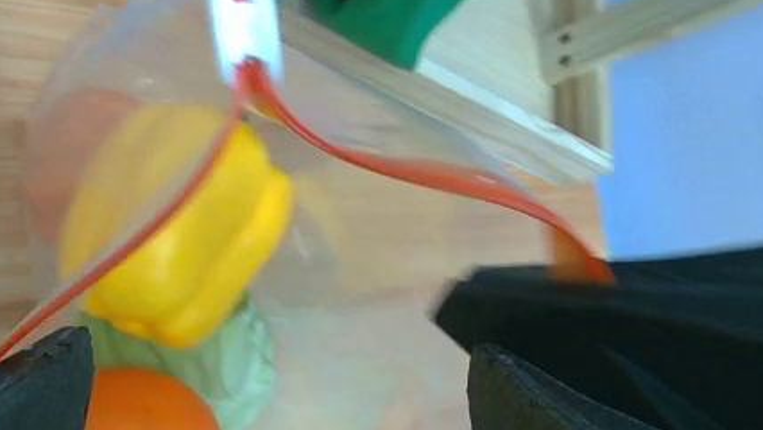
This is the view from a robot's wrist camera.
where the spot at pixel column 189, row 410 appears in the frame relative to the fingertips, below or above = below
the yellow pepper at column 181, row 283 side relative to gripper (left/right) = left
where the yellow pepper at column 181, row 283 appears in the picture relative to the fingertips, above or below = above
